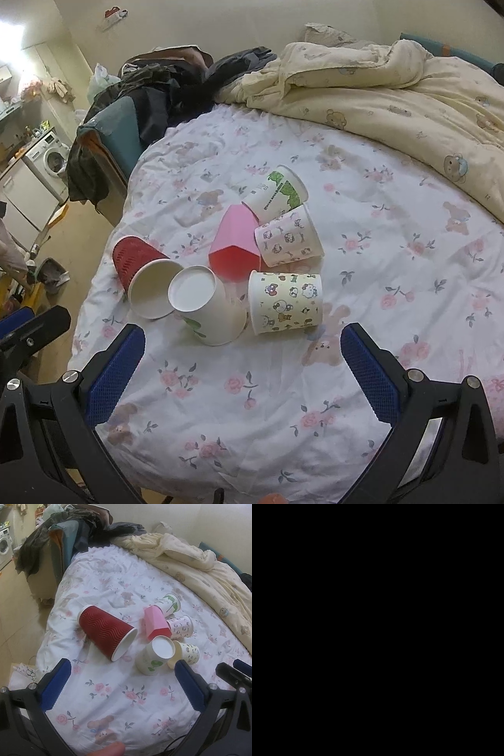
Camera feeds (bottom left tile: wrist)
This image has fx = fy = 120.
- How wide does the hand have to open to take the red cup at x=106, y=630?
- 7.5 cm
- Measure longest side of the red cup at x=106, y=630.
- 14.0 cm
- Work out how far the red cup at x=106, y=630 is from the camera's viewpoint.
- 23.7 cm
